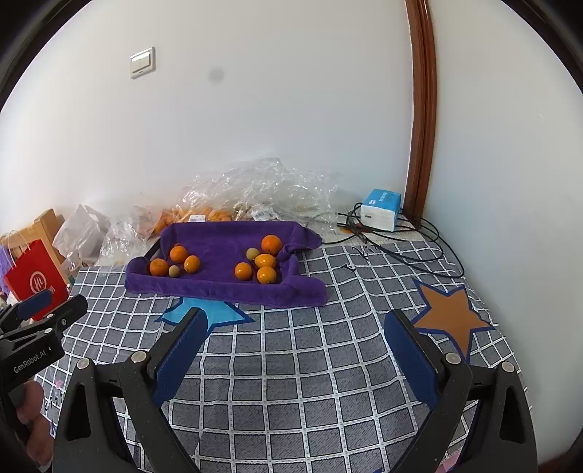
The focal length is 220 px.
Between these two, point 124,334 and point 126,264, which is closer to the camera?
point 124,334

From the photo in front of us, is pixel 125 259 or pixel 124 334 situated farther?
pixel 125 259

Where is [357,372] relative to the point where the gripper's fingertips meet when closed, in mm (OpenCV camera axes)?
(77, 121, 116)

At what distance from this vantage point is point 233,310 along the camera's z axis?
34.3 centimetres

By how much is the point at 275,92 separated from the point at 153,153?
0.396 m

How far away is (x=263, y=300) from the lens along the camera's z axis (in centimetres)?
34.7

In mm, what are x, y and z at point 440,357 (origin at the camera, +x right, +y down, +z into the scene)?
(55, 42, 65)

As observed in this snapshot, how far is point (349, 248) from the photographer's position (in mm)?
463

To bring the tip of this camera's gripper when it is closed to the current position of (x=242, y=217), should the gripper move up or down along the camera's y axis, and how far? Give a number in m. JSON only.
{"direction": "up", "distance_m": 0.109}

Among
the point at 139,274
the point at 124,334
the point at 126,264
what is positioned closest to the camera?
the point at 124,334

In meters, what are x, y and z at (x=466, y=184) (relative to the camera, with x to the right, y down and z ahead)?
(0.409, -0.152, 0.410)

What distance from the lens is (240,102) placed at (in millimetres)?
488

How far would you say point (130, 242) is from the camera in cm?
45.7

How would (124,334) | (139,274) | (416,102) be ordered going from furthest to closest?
1. (416,102)
2. (139,274)
3. (124,334)

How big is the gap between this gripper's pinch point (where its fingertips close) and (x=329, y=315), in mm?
216

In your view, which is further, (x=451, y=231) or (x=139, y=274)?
(x=451, y=231)

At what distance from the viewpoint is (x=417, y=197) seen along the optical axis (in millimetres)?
617

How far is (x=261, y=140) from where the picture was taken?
552 millimetres

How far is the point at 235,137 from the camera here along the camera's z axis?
21.32 inches

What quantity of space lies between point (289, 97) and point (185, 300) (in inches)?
21.07

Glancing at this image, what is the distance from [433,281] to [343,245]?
20.7cm

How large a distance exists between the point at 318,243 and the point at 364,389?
31.9cm

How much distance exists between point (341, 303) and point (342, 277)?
0.187ft

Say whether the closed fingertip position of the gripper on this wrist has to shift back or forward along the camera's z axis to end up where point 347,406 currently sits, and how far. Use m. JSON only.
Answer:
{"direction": "forward", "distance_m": 0.081}

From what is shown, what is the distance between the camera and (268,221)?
50.5 centimetres

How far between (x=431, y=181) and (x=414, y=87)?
11.41 inches

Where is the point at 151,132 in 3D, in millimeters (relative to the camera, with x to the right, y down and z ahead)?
(-426, -338, 496)
